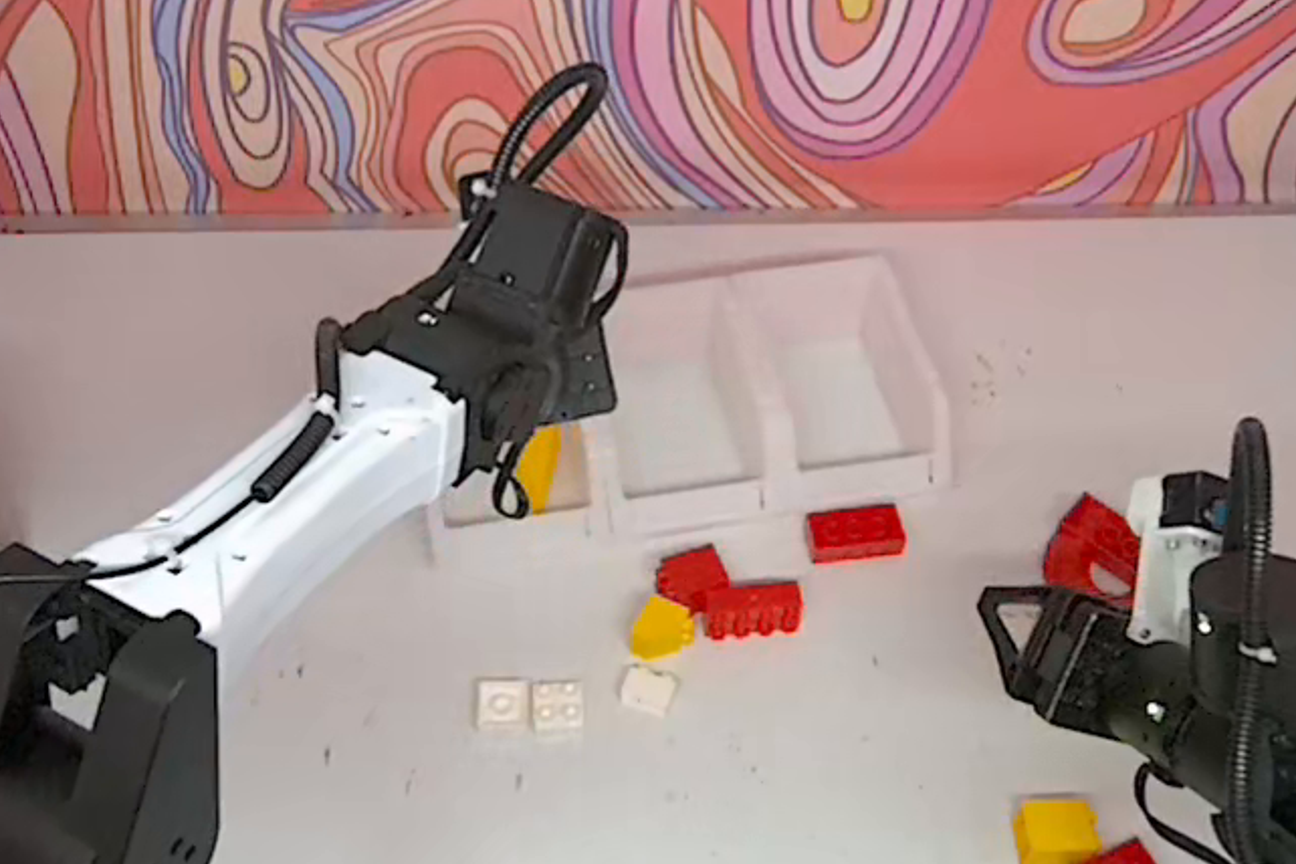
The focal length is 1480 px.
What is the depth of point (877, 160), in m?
1.252
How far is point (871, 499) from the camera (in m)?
1.041
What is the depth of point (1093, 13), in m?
1.148
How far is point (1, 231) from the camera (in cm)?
127.0
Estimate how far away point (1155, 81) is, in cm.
119.1
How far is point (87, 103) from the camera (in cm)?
119.6
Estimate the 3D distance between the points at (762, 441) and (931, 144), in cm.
36.8
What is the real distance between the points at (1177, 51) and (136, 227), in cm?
87.7
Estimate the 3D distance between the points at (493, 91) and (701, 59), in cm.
17.0
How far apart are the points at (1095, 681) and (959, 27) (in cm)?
59.0
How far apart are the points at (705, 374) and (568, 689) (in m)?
0.292
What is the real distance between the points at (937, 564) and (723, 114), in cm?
41.7
